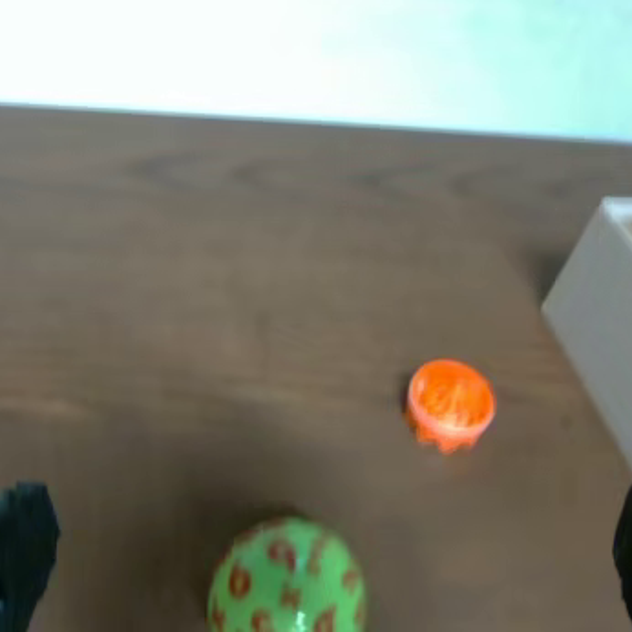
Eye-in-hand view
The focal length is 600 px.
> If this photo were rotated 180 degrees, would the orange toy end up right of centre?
no
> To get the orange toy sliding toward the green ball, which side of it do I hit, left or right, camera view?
right
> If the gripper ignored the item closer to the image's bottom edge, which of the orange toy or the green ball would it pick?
the orange toy
